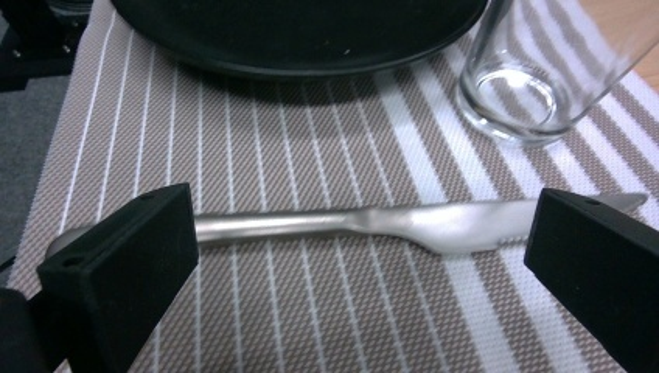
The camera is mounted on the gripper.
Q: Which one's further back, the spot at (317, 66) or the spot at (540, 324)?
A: the spot at (317, 66)
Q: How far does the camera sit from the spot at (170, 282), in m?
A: ~0.073 meters
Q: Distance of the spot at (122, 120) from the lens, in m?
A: ~0.154 meters
